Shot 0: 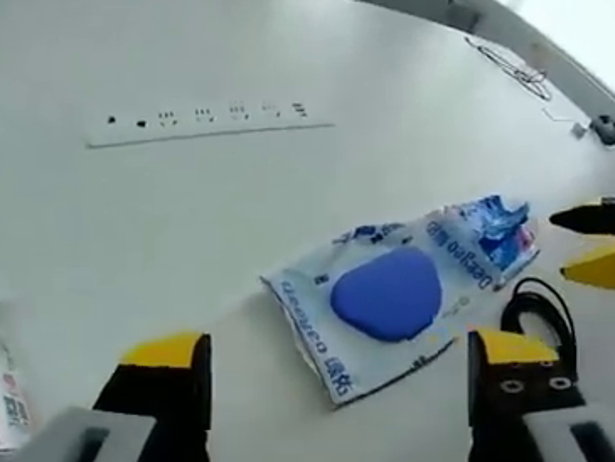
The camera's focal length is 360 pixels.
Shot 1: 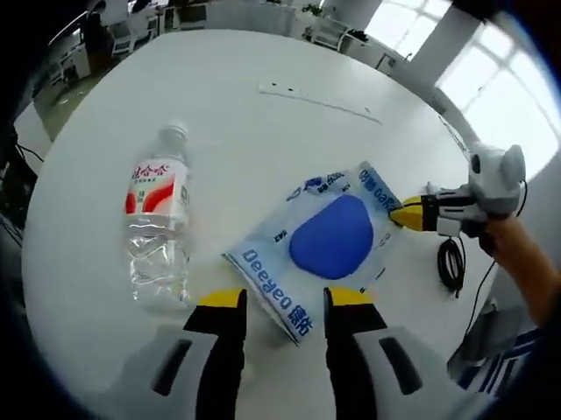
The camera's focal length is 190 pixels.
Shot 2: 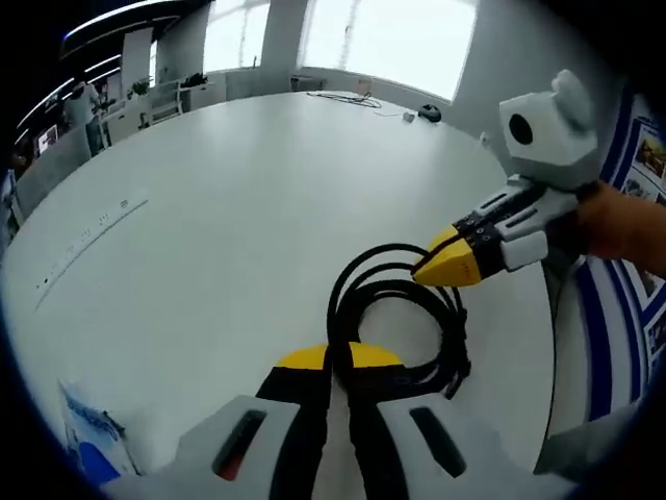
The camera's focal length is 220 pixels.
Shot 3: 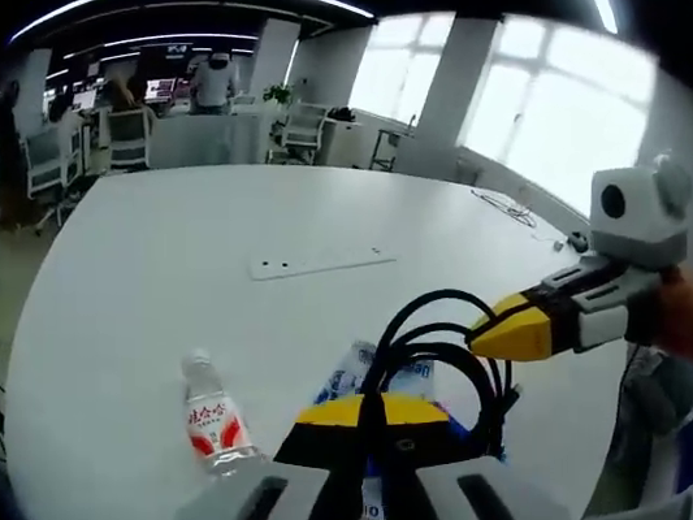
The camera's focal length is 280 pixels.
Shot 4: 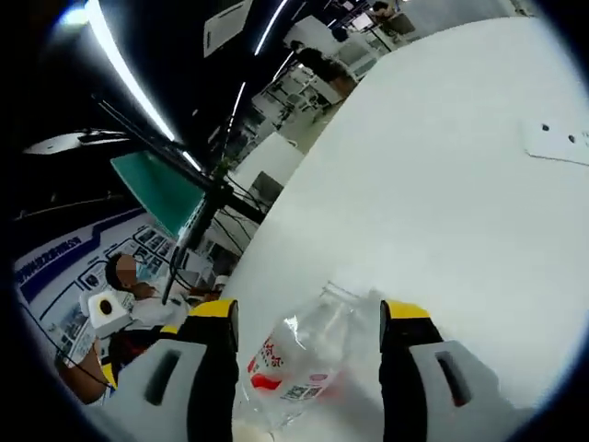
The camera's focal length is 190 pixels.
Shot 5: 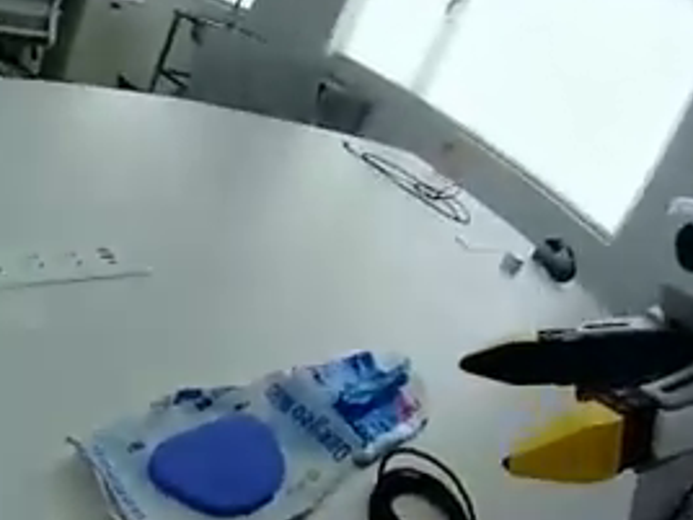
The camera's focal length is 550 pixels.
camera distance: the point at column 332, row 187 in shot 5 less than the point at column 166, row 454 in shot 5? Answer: No.
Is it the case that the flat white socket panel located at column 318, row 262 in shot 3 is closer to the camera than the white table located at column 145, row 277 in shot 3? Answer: No.
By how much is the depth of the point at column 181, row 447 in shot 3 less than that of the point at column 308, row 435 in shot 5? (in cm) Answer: 23.6
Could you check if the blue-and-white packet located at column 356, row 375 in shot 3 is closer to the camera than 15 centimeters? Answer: No.
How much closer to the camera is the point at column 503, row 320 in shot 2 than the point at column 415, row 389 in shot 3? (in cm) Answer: 10.7
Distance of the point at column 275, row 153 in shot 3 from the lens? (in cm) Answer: 305.6
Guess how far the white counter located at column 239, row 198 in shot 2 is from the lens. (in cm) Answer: 24.3
